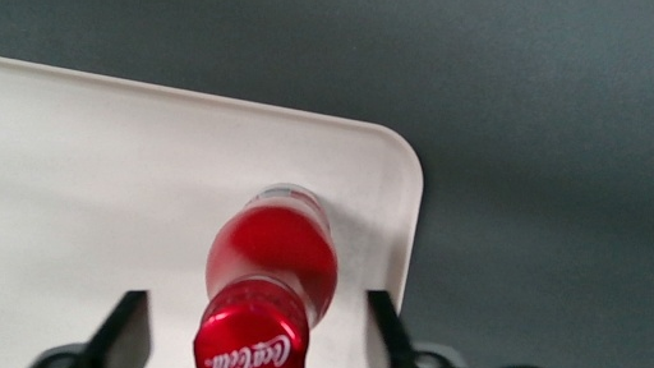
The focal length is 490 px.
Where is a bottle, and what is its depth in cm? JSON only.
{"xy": [266, 325], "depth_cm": 12.6}
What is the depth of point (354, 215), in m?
0.30
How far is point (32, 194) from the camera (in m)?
0.30
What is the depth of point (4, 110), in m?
0.30
